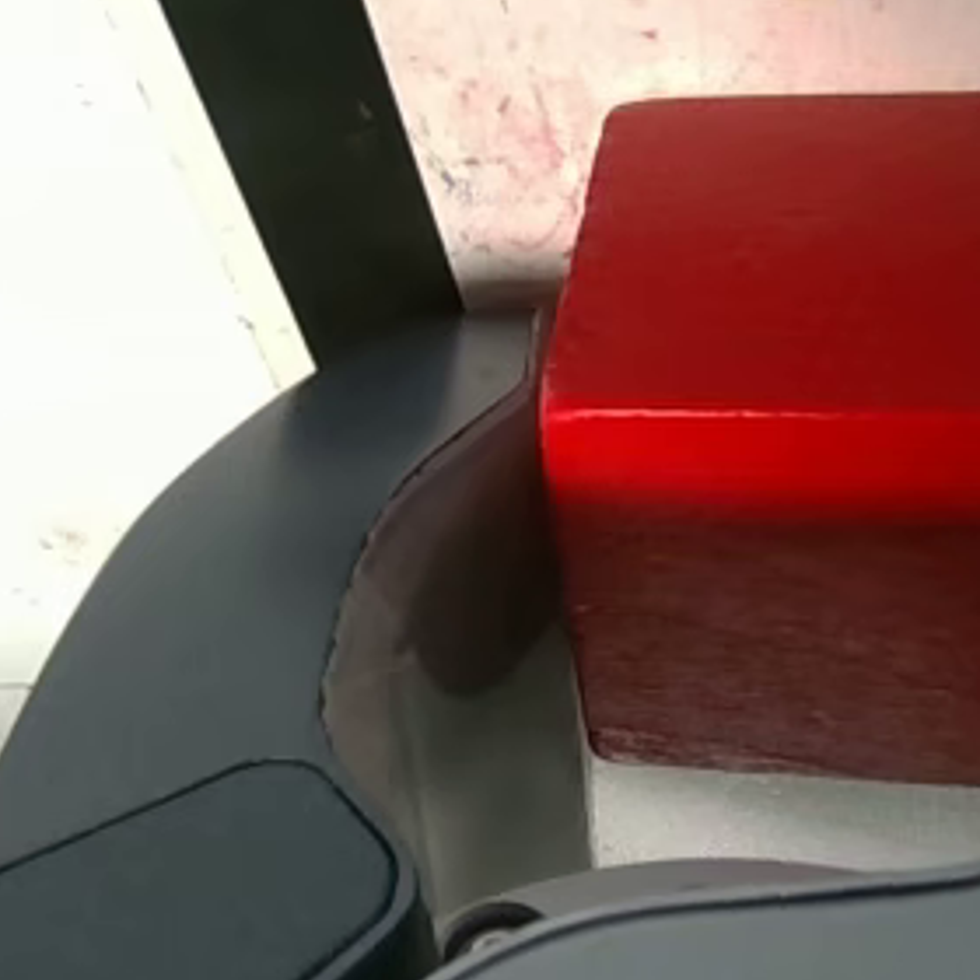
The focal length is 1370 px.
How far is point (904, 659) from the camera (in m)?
0.100
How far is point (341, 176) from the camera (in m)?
0.127
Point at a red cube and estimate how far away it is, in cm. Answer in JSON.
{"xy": [862, 411], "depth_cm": 8.5}
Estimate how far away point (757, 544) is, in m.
0.093
